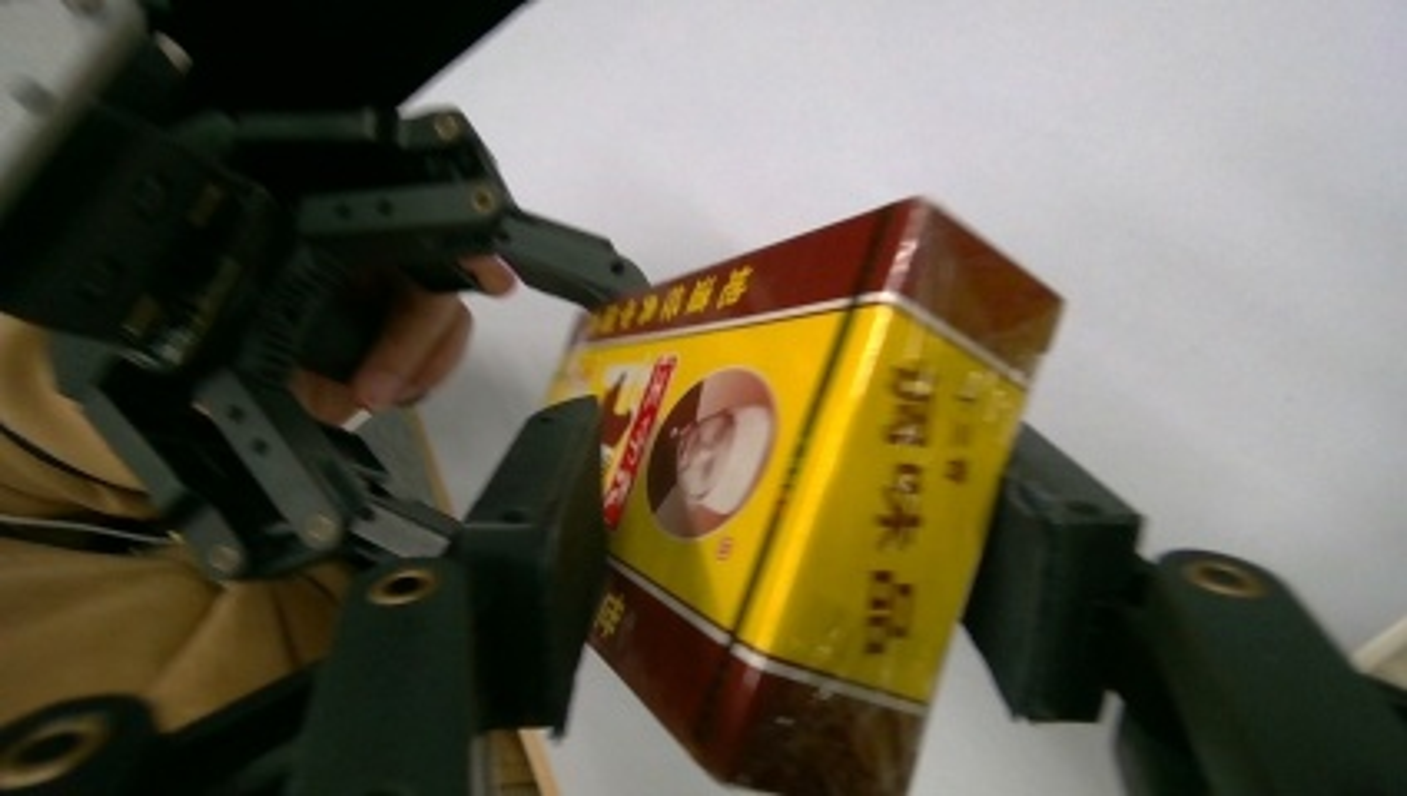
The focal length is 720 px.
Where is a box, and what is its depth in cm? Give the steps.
Location: (808, 376)
Edges: (680, 739), (847, 221)
Span in the image = √((847 − 680)² + (739 − 221)²) = 544 px
True span ≈ 5.8 cm
Distance from the camera = focal length × true span ÷ span in the image = 720 × 5.8 ÷ 544 = 7.7 cm
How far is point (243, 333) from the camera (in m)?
0.166
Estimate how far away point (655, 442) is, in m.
0.107
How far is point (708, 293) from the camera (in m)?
0.121
